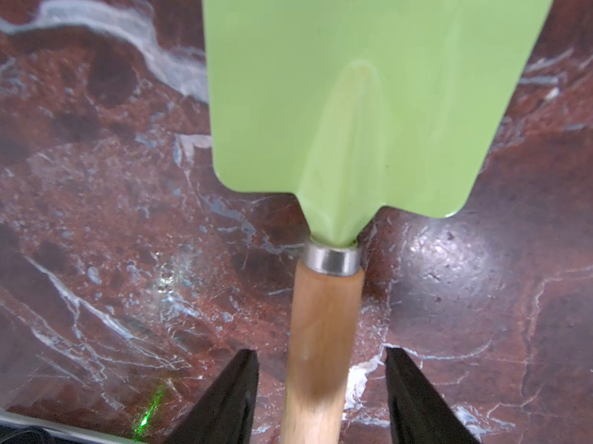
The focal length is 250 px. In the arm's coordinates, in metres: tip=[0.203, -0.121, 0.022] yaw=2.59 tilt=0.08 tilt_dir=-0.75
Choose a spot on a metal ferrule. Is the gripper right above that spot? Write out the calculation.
Metal ferrule: at (332, 261)
Going straight down, the gripper lands at: (320, 361)
Error right in the image ≈ 0.005 m
Error up in the image ≈ 0.045 m
Image right, in the arm's axes = (cos(yaw), sin(yaw)) = (cos(2.59), sin(2.59)) = (-0.852, 0.524)
Image up, in the arm's axes = (-sin(yaw), cos(yaw)) = (-0.524, -0.852)
Move = error right · image right + error up · image up = 0.005 · (-0.852, 0.524) + 0.045 · (-0.524, -0.852) = (-0.028, -0.036) m
Goal = tip + move = (0.203, -0.121) + (-0.028, -0.036) = (0.175, -0.157) m
Distance to move = √((-0.028)² + (-0.036)²) = 0.046 m
Lined up (within 0.02 m)? 0.046 ≥ 0.02, so no
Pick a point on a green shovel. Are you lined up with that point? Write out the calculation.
Green shovel: at (362, 93)
Going straight down, the gripper lands at: (320, 361)
Error right in the image ≈ 0.011 m
Error up in the image ≈ 0.087 m
Image right, in the arm's axes = (cos(yaw), sin(yaw)) = (cos(2.59), sin(2.59)) = (-0.852, 0.524)
Image up, in the arm's axes = (-sin(yaw), cos(yaw)) = (-0.524, -0.852)
Move = error right · image right + error up · image up = 0.011 · (-0.852, 0.524) + 0.087 · (-0.524, -0.852) = (-0.055, -0.068) m
Goal = tip + move = (0.203, -0.121) + (-0.055, -0.068) = (0.148, -0.189) m
Distance to move = √((-0.055)² + (-0.068)²) = 0.087 m
Lined up (within 0.02 m)? 0.087 ≥ 0.02, so no
